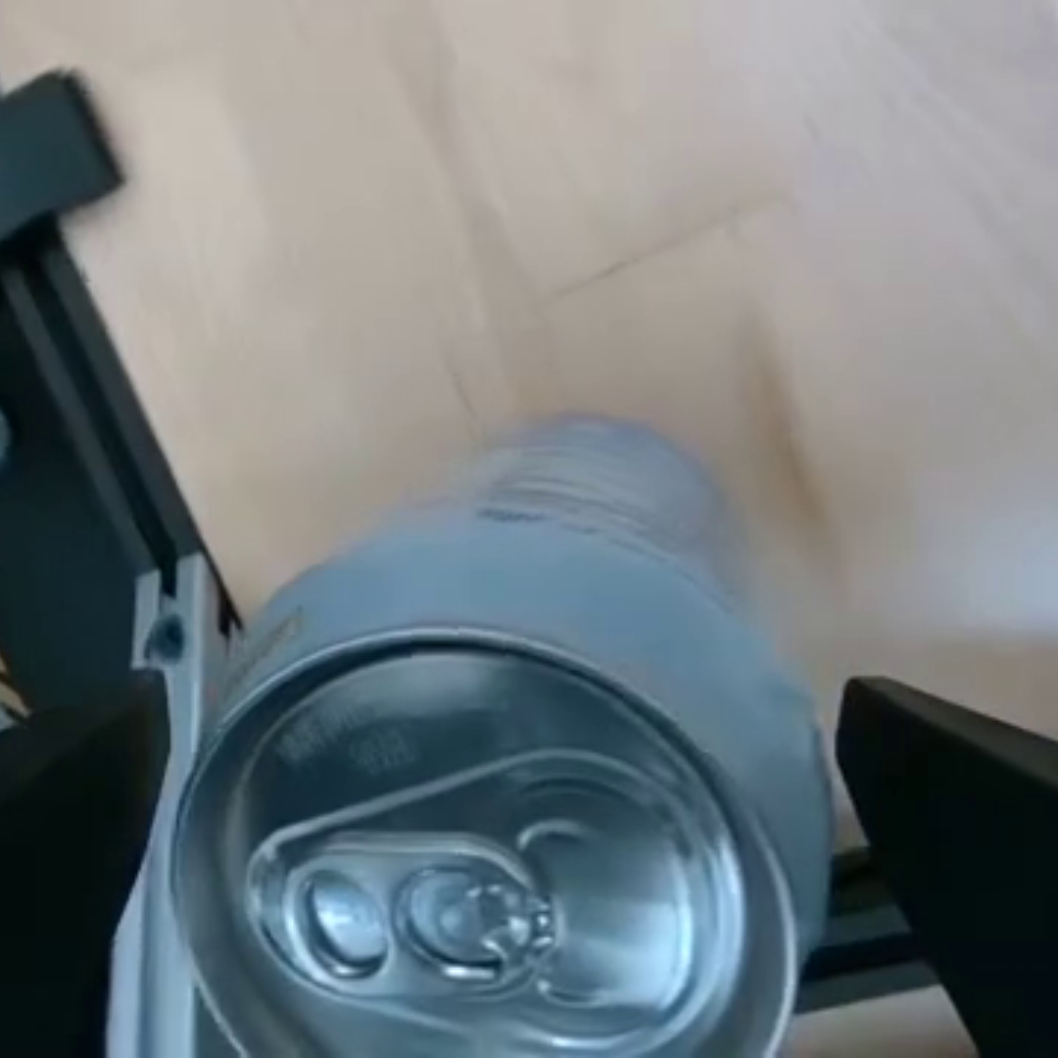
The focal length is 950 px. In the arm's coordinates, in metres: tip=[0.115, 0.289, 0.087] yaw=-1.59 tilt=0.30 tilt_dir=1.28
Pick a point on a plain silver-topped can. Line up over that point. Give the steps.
Plain silver-topped can: pixel (501, 856)
Spot straight below the gripper: (509, 697)
Offset right in the image ≈ 0.003 m
Offset up in the image ≈ -0.010 m
Image right, in the arm's axes = (cos(yaw), sin(yaw)) = (cos(-1.59), sin(-1.59)) = (-0.019, -1.000)
Image up, in the arm's axes = (-sin(yaw), cos(yaw)) = (1.000, -0.019)
Move = offset right × image right + offset up × image up = 0.003 × (-0.019, -1.000) + (-0.010) × (1.000, -0.019) = (-0.010, -0.003) m
Target = tip + move = (0.115, 0.289) + (-0.010, -0.003) = (0.105, 0.286) m
Length of the move = √((-0.010)² + (-0.003)²) = 0.010 m
Lined up already (within 0.02 m)? 0.010 < 0.02, so yes
